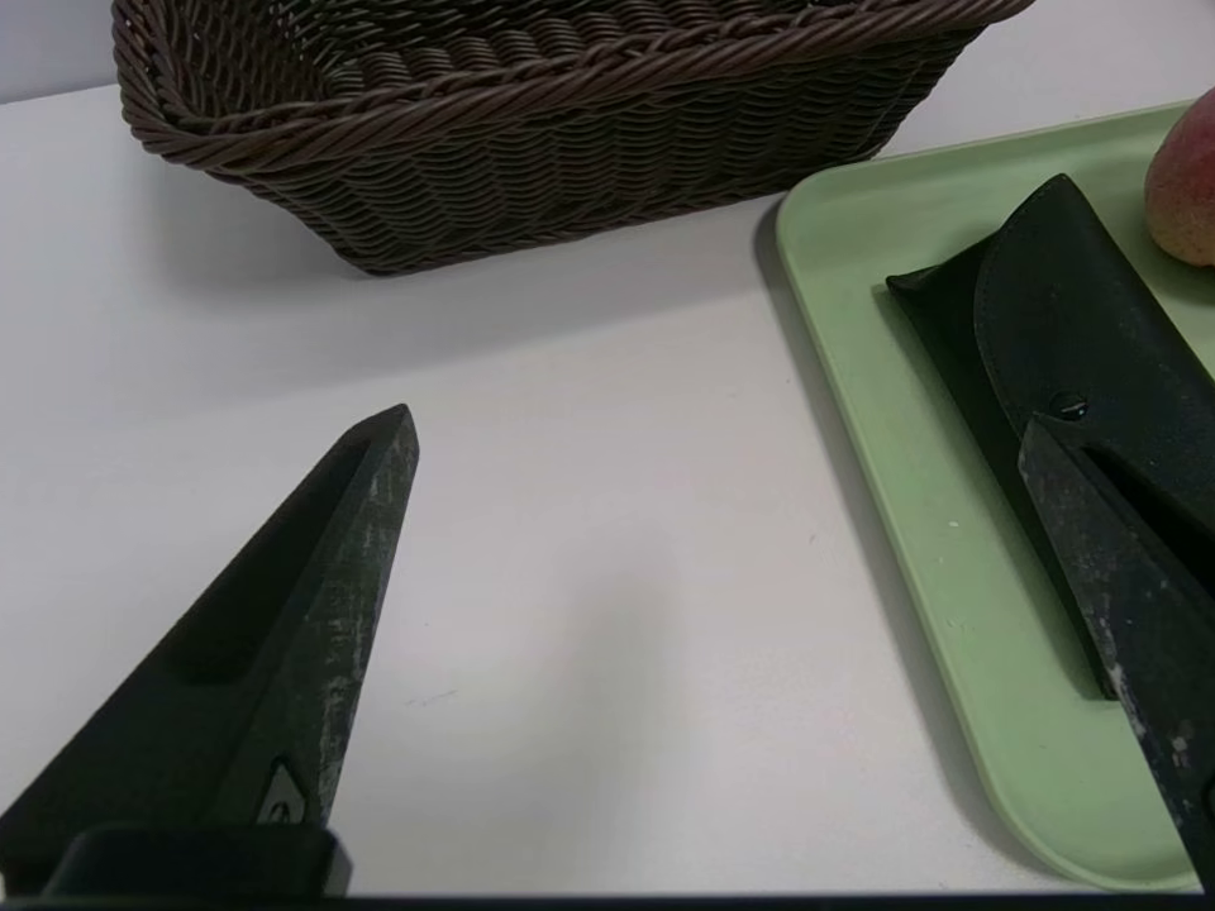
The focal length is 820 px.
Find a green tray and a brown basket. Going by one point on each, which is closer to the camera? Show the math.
Green tray: pixel (882, 216), depth ≈ 33.1 cm
Brown basket: pixel (460, 128), depth ≈ 24.0 cm
Depths: 24.0 < 33.1
Answer: brown basket
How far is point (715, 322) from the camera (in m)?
0.315
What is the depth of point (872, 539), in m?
0.268
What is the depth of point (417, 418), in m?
0.300
